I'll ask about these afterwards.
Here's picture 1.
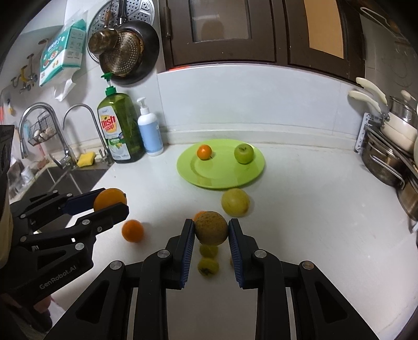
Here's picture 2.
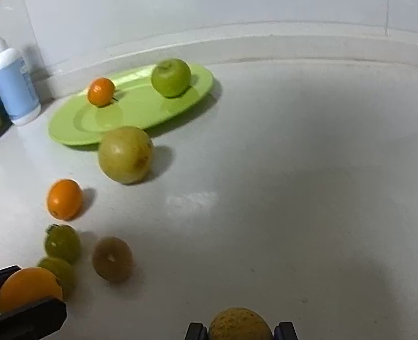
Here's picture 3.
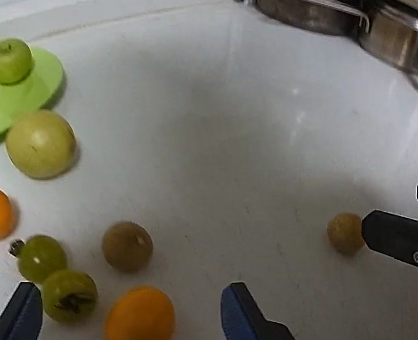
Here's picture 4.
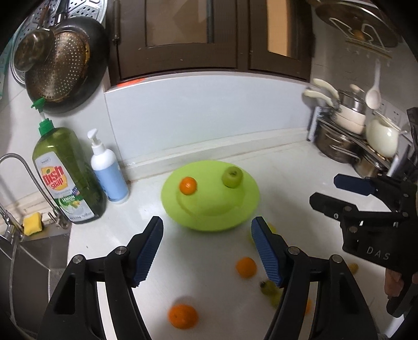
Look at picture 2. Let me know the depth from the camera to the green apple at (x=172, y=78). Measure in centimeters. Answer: 37.5
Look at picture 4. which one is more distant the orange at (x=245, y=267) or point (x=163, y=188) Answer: point (x=163, y=188)
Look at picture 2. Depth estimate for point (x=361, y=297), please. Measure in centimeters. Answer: 15.9
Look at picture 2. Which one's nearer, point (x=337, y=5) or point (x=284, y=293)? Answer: point (x=284, y=293)
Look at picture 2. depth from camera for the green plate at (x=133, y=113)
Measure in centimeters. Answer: 39.2
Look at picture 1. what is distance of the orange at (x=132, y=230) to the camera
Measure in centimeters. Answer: 23.7
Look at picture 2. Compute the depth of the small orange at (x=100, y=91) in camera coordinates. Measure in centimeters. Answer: 40.7
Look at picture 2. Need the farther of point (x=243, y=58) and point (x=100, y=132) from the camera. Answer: point (x=243, y=58)
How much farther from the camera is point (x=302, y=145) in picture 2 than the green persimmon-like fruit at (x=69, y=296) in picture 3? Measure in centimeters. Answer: 13.2
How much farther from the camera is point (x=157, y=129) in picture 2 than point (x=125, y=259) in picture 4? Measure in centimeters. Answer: 28.5
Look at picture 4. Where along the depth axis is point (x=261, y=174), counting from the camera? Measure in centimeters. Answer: 43.2
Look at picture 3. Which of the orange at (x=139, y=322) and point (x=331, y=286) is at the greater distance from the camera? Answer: point (x=331, y=286)
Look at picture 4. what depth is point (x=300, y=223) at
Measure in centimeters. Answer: 30.0
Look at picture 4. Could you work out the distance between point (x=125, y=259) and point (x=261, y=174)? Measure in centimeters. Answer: 41.8
